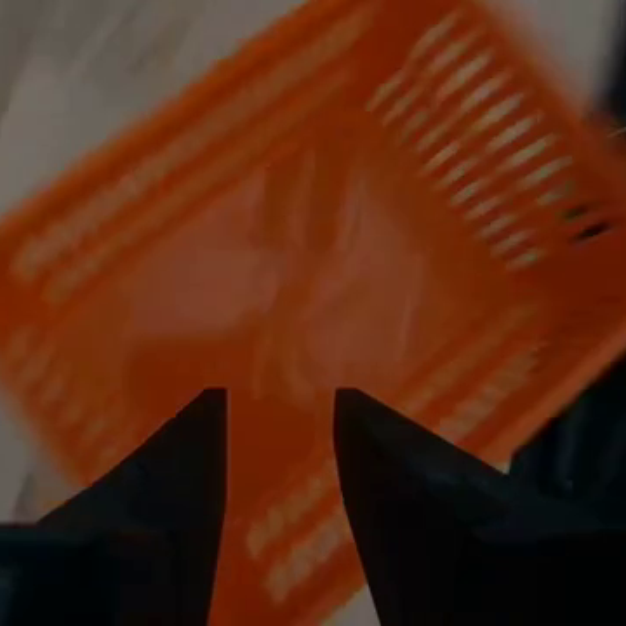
**How far is it from the fingertips to the orange basket @ (367, 225), in mm?**
105 millimeters

